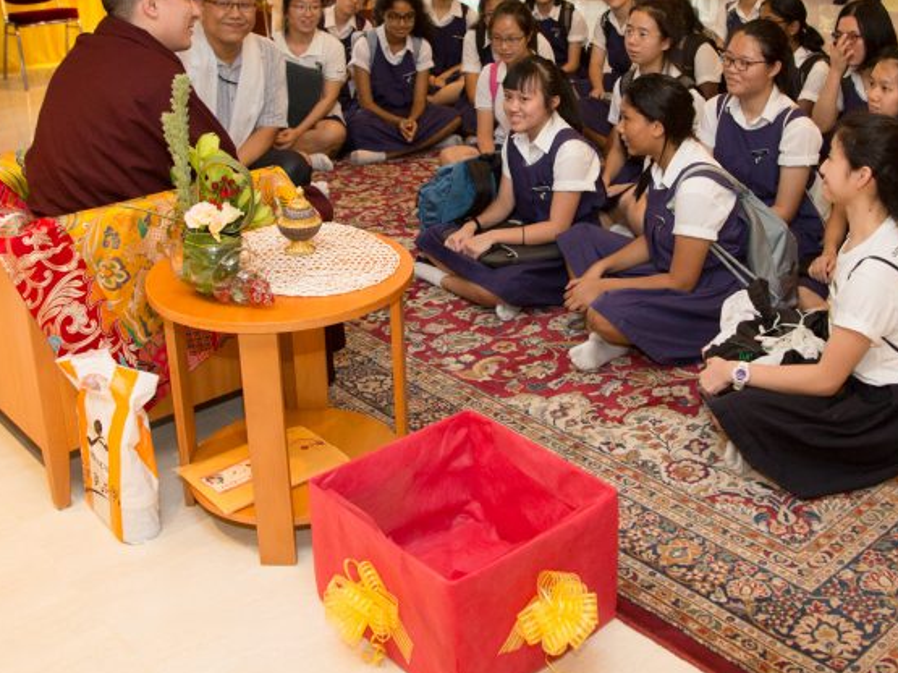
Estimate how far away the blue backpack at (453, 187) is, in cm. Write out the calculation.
Edges: (416, 206), (498, 182)
True span: about 30.3 cm
Span in pixels = sqrt((498 - 416)^2 + (206 - 182)^2) = 85 px
Focal length: about 1190 px
Distance from the camera = focal length * true span / span in pixels = 1190 * 30.3 / 85 = 424.2 cm
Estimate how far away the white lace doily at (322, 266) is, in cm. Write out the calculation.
Edges: (244, 266), (399, 254)
True span: about 36.9 cm
Span in pixels = sqrt((399 - 244)^2 + (266 - 254)^2) = 155 px
Distance from the camera = focal length * true span / span in pixels = 1190 * 36.9 / 155 = 283.3 cm
